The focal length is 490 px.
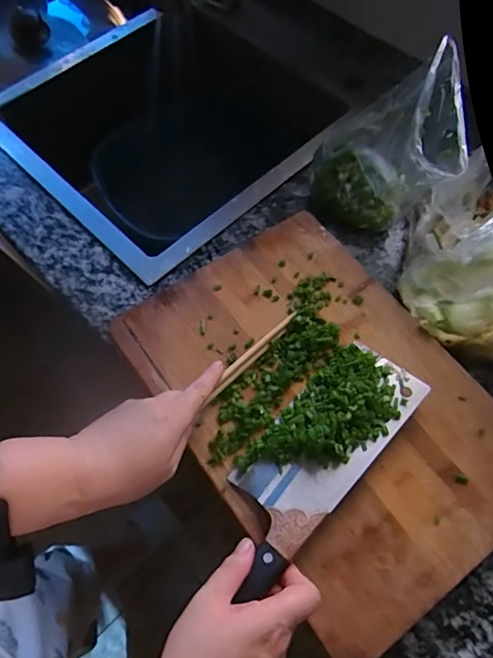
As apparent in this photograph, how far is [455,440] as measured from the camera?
0.442 metres

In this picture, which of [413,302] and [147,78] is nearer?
[413,302]

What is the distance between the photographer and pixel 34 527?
1.076 feet

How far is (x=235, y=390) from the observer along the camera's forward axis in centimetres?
45.7

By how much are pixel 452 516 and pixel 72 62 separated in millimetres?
748

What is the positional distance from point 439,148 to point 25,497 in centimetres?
46.2

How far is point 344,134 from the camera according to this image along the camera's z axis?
1.819 ft

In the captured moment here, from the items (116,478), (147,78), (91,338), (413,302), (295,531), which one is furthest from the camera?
(91,338)

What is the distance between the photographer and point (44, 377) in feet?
4.400

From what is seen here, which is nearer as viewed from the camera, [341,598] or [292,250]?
[341,598]

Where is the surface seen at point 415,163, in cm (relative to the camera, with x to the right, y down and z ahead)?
(16.2, -15.8, 46.8)

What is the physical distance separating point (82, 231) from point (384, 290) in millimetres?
347

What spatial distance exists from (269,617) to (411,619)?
13.0 cm

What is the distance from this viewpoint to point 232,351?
0.479 m

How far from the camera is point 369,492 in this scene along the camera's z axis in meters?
0.419

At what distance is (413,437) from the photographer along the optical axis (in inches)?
17.31

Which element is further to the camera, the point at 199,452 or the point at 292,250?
the point at 292,250

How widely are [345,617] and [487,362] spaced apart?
27.8 cm

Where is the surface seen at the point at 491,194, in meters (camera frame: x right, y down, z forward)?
(0.260, -0.143, 0.517)

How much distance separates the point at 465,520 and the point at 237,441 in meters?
0.205

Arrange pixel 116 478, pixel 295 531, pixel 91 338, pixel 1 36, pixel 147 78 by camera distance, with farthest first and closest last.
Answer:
pixel 91 338 > pixel 1 36 > pixel 147 78 > pixel 295 531 > pixel 116 478

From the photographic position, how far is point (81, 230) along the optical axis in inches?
22.36

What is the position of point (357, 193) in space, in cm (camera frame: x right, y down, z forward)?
(12.6, -15.5, 55.7)
